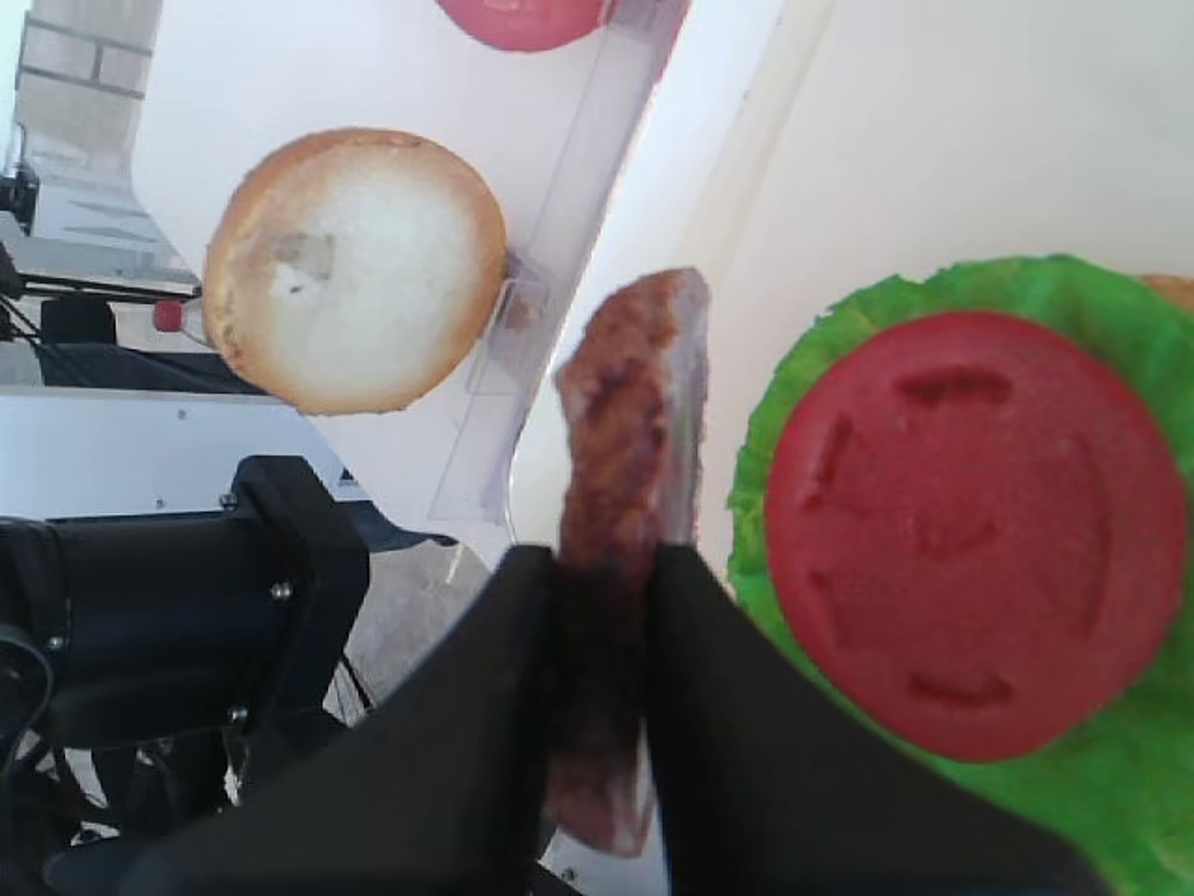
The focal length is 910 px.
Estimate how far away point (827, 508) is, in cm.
19.6
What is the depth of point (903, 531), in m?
0.182
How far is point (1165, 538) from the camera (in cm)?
15.0
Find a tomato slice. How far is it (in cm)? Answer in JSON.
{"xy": [976, 504], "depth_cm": 17.2}
